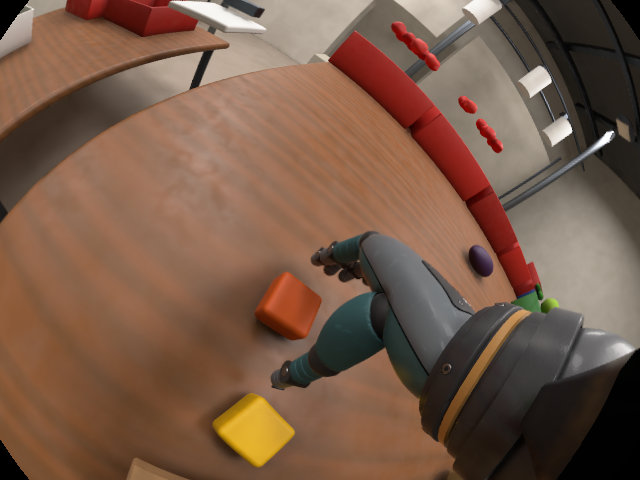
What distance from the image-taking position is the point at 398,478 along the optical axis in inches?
7.13

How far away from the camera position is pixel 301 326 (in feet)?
0.63

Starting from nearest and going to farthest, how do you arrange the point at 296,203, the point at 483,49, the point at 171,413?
the point at 171,413
the point at 296,203
the point at 483,49

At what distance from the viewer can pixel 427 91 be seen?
115.69 inches

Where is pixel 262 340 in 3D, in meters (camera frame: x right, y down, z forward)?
(-0.054, 0.094, 0.194)

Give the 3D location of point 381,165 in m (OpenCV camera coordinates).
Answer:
(0.162, -0.196, 0.561)

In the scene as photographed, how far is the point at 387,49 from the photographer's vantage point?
10.397 ft

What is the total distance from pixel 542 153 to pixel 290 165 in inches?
207.28

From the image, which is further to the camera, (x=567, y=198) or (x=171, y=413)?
(x=567, y=198)

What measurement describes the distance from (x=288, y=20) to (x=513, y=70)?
14.482 ft

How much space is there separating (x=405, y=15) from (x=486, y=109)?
232.8 cm

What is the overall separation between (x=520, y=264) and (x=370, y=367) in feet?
6.45

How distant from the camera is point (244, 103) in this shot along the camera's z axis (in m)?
0.34

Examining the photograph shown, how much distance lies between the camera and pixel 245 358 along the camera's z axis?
0.577 feet

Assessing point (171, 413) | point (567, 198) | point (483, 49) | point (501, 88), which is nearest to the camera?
point (171, 413)

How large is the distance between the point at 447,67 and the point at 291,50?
8.615 ft

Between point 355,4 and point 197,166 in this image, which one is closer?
point 197,166

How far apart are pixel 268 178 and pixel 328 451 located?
0.34m

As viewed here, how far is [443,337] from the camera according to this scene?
64 millimetres

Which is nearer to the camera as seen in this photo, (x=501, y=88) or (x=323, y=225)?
(x=323, y=225)

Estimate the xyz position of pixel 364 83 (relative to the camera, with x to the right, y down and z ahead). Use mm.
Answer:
(224, -787, 940)

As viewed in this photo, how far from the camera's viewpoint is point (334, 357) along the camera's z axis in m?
0.10

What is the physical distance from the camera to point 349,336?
0.09 metres
